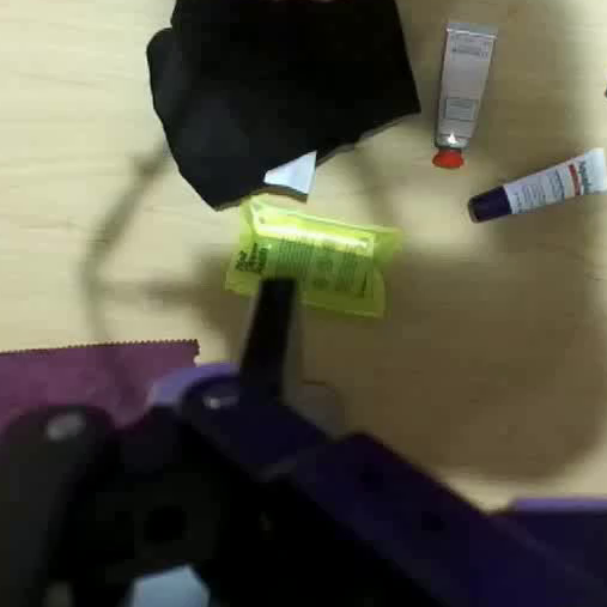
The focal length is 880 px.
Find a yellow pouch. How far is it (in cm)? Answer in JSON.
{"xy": [322, 252], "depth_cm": 52.0}
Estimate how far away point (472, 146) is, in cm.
51.9
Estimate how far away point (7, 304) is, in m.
0.540
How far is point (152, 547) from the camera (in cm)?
11.4
